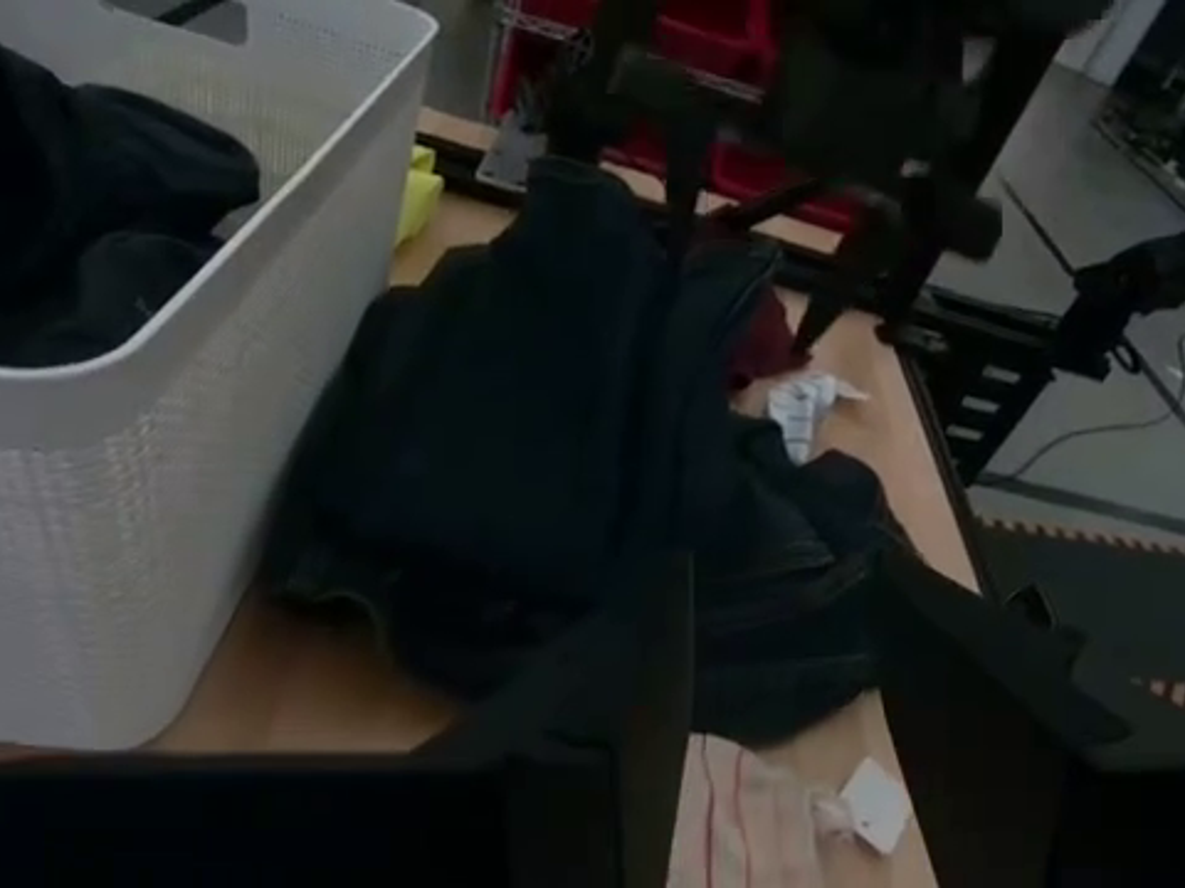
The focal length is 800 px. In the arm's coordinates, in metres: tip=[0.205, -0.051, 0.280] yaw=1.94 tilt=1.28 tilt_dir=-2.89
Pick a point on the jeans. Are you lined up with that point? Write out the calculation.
Jeans: at (583, 223)
Going straight down, the gripper lands: below the picture
Error right in the picture ~ -0.046 m
Error up in the picture ~ 0.396 m
Picture right, in the arm's axes = (cos(yaw), sin(yaw)) = (cos(1.94), sin(1.94)) = (-0.361, 0.933)
Picture up, in the arm's axes = (-sin(yaw), cos(yaw)) = (-0.933, -0.361)
Move = error right * picture right + error up * picture up = -0.046 * (-0.361, 0.933) + 0.396 * (-0.933, -0.361) = (-0.353, -0.186) m
Goal = tip + move = (0.205, -0.051) + (-0.353, -0.186) = (-0.148, -0.237) m
Length of the move = sqrt((-0.353)**2 + (-0.186)**2) = 0.399 m
Lined up (within 0.02 m)? 0.399 >= 0.02, so no
